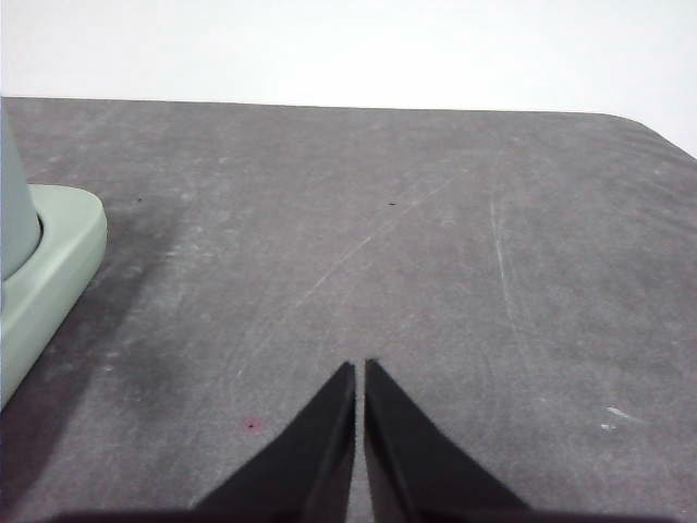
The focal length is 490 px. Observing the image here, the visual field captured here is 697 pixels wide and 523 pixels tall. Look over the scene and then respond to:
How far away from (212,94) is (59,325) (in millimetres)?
474

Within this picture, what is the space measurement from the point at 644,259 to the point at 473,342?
0.187 meters

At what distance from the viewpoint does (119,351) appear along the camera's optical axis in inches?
11.14

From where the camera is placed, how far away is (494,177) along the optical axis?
1.677ft

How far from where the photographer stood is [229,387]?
265mm

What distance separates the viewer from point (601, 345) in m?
0.306

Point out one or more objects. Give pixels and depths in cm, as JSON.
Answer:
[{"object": "grey table", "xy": [436, 218], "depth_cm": 43.1}]

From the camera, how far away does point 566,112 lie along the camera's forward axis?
707 millimetres

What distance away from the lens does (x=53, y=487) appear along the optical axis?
0.703 ft

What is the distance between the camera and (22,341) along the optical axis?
0.228 meters

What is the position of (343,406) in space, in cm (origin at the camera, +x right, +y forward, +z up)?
(-0.3, 9.7, -2.9)

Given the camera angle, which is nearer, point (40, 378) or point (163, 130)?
point (40, 378)

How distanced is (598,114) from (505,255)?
446 mm

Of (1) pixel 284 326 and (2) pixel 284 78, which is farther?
(2) pixel 284 78

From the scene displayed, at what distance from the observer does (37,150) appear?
0.507 meters

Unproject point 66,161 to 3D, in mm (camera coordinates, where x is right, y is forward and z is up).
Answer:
(-287, 488, 97)

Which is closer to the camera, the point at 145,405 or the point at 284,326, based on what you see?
the point at 145,405

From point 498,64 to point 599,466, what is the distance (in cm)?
56.4
